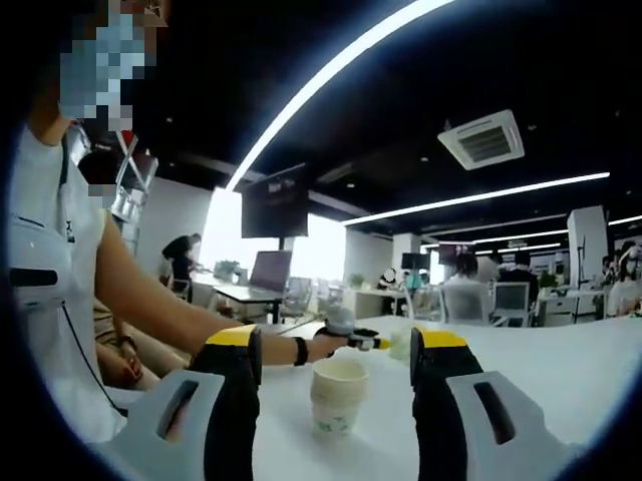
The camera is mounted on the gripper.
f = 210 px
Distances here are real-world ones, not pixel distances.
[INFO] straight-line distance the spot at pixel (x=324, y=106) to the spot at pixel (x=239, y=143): 1.73 meters
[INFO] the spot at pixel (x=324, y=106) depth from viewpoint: 2.52 meters
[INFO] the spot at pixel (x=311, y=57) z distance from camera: 1.66 meters
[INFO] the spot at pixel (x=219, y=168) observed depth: 3.81 meters
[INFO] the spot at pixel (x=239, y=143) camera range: 3.28 meters
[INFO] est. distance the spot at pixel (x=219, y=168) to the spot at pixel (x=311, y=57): 3.06 meters
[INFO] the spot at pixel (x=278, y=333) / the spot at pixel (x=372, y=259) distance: 6.28 meters
